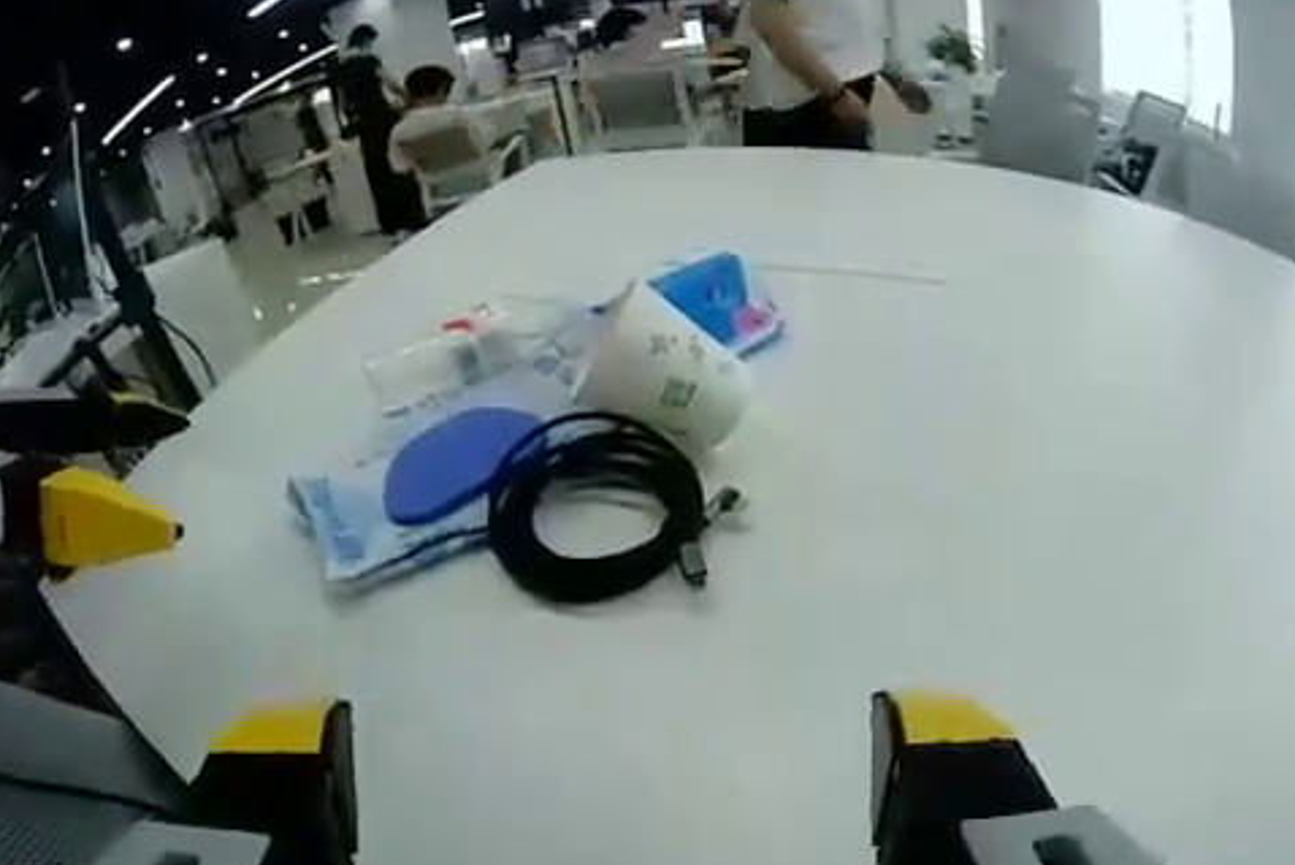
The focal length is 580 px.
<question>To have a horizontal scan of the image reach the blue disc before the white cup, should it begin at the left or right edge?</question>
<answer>Left</answer>
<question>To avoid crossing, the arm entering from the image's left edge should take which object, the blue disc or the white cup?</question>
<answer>The blue disc</answer>
